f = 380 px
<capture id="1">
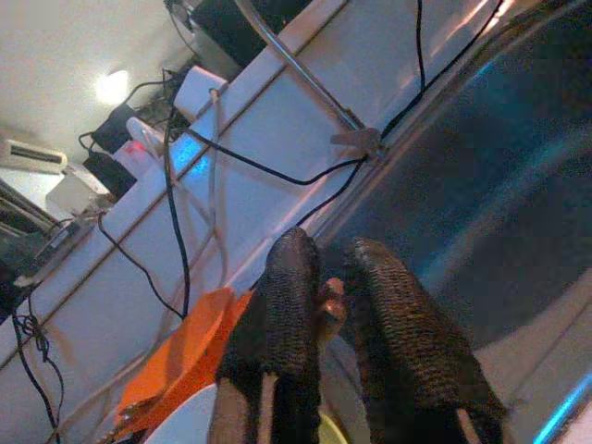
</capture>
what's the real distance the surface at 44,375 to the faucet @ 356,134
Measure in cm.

About 54.7 cm.

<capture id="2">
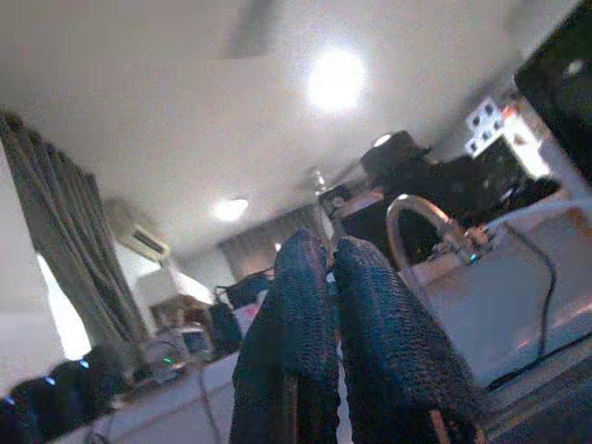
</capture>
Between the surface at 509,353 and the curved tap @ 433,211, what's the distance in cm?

About 32.5 cm.

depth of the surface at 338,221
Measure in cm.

About 77.9 cm.

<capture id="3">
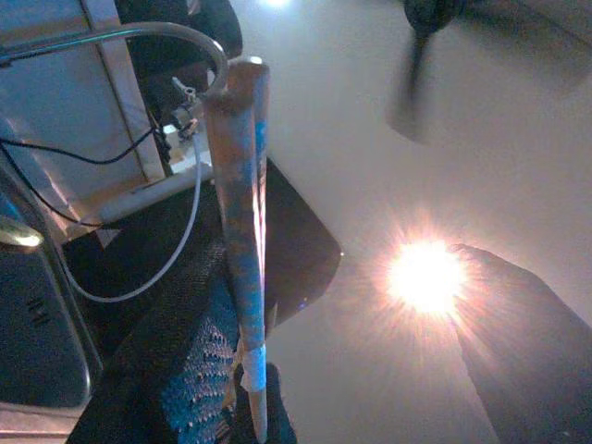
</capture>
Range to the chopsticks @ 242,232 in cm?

About 7.1 cm.

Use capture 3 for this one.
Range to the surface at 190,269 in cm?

About 7.5 cm.

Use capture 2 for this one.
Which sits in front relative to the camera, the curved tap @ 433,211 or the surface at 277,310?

The surface at 277,310.

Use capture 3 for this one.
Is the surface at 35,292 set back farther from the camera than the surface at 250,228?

Yes.

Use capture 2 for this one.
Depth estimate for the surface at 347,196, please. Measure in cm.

About 84.6 cm.

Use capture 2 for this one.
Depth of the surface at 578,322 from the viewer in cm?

About 61.7 cm.

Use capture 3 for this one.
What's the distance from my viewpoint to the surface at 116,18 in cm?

About 49.1 cm.

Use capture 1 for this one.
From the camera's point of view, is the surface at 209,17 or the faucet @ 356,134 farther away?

The surface at 209,17.

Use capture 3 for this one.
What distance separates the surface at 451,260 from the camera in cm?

About 9.3 cm.

